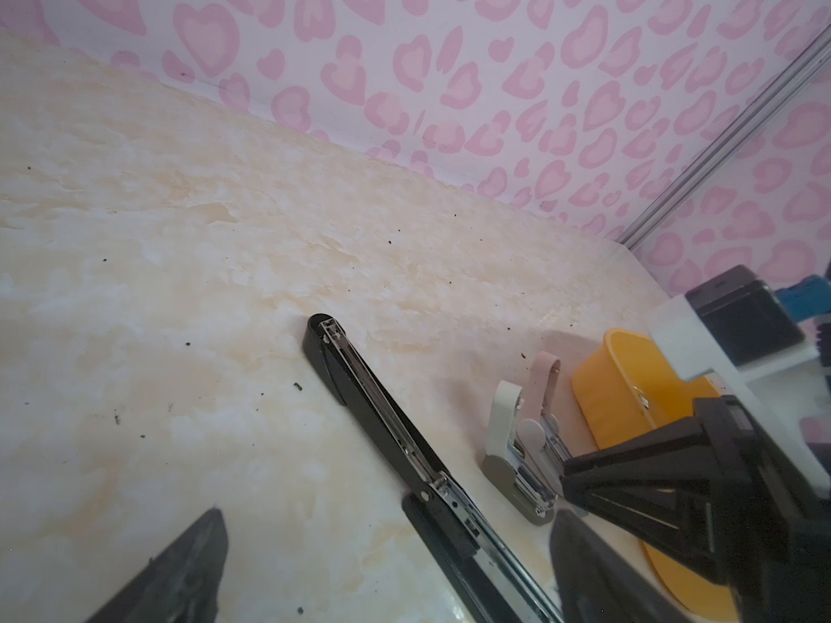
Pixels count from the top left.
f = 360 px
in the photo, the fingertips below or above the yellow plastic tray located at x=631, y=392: below
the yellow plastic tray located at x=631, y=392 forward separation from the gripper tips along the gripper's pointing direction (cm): 20.8
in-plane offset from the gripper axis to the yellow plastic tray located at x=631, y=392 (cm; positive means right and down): [23.1, 11.6]
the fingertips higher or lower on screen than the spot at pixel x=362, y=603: higher
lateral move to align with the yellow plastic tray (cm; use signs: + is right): 23.1
